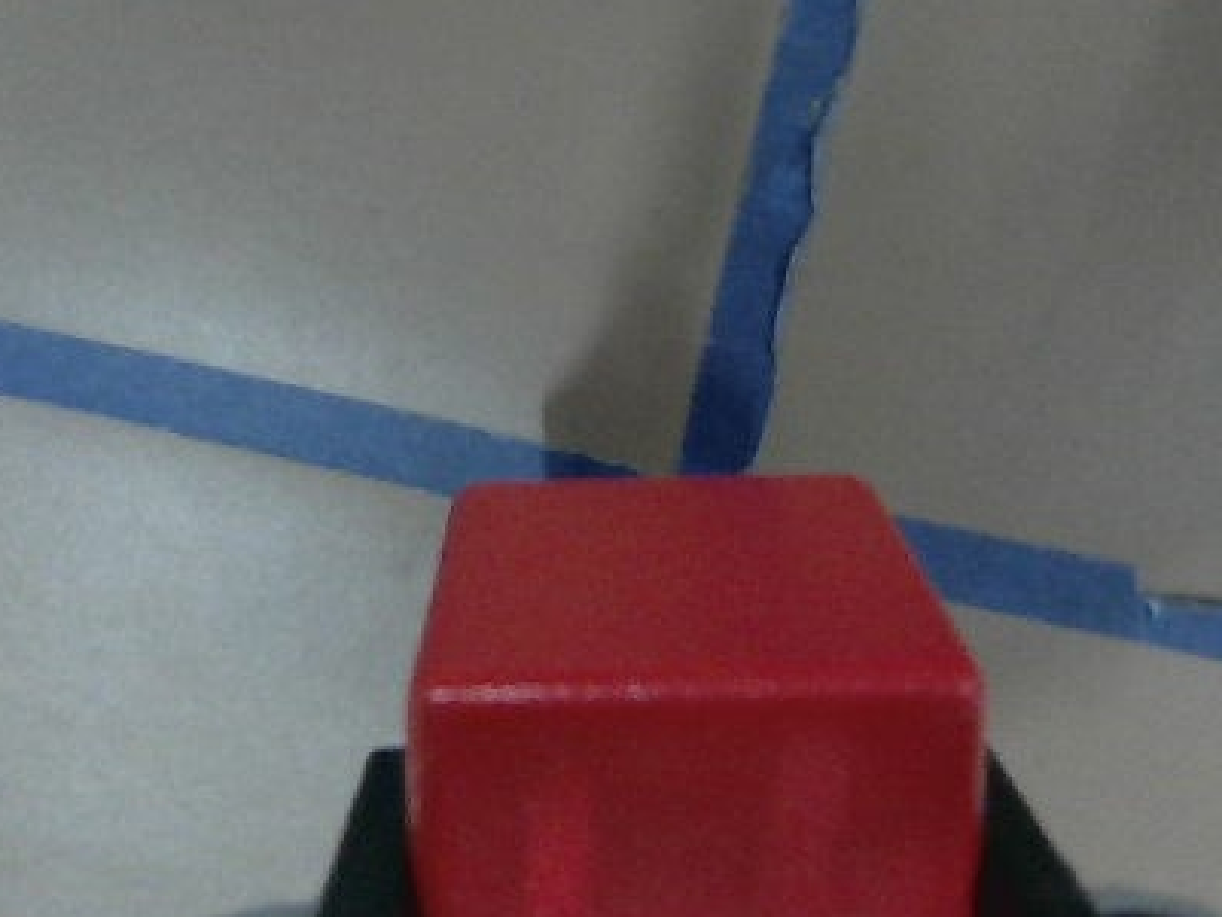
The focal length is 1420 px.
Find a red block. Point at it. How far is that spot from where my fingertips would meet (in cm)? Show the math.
Where the fingertips would meet: pixel (674, 821), depth ≈ 16.0 cm
Red block: pixel (696, 714), depth ≈ 12.2 cm
Forward = object depth − fingertip depth = 12.2 − 16.0 = -3.8 cm
Right of the fingertips ≈ -0.1 cm
Down from the fingertips ≈ -2.3 cm
Distance = √(forward² + right² + down²) = √((-3.8)² + (-0.1)² + (-2.3)²) = 4.4 cm
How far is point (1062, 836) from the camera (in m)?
0.186
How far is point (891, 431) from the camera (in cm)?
17.6
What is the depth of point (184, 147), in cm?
17.6
